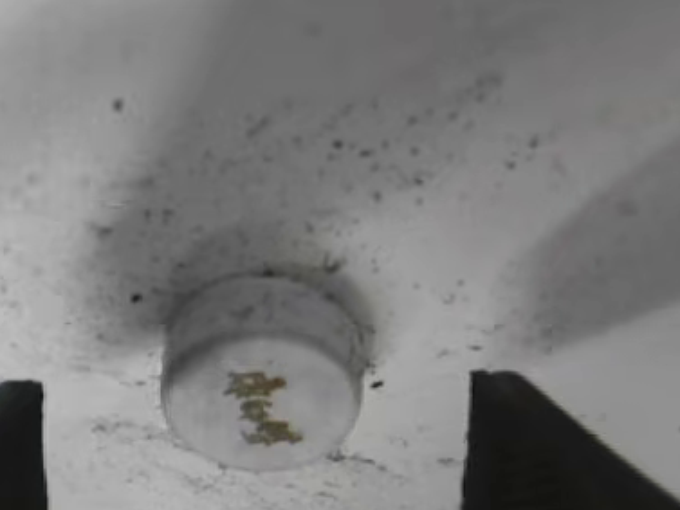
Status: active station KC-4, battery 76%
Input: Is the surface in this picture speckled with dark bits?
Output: Yes, dark specks are scattered across it.
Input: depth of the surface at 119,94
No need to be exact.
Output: around 11 centimeters
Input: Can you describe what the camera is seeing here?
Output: A short, round, whitish object like a cap sits on a pale surface covered in dark specks and smudges. Its flat face carries a worn brownish-gold mark, and soft shadows fall across the surface. Two dark gripper fingers show at the lower left and lower right edges.
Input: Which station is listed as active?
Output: The active station is KC-4.
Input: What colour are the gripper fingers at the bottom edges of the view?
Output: The gripper fingers are black.
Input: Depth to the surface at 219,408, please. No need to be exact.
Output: around 12 centimeters
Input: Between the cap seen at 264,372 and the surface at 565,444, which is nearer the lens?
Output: the surface at 565,444
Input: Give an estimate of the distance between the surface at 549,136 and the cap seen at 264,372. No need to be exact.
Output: around 5 centimeters
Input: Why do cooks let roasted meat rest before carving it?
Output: Resting helps the meat hold on to more of its juices when it is cut.
